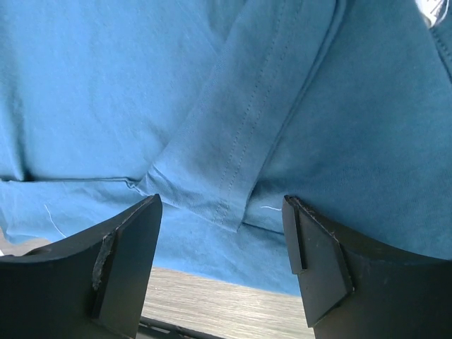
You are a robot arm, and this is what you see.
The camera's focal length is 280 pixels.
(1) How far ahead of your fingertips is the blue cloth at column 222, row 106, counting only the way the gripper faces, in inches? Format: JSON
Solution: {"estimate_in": 1.7}
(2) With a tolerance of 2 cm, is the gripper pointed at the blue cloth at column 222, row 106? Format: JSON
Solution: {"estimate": false}
